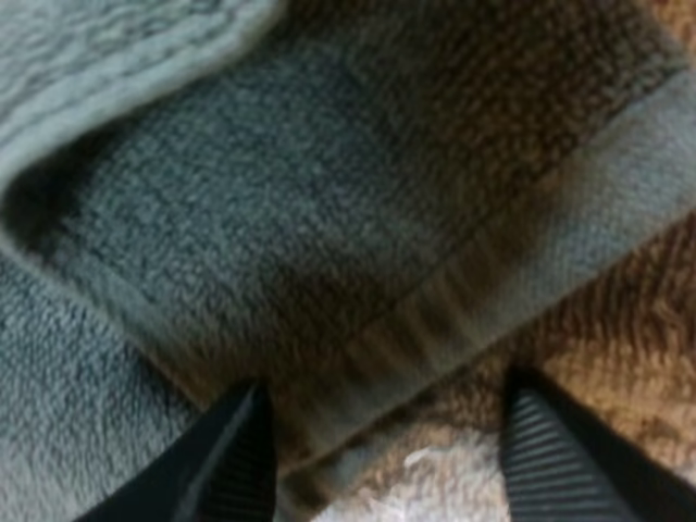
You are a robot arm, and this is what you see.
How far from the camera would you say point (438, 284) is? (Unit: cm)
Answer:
Roughly 11.7 cm from the viewpoint.
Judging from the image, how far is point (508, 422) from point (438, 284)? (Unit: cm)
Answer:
That's roughly 2.9 cm.
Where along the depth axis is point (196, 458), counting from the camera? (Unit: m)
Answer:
Roughly 0.096 m from the viewpoint.
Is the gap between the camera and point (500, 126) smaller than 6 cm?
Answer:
No.
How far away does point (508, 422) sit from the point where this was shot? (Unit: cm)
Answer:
Around 12.3 cm.
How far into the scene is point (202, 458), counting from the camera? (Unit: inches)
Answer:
3.8 in.
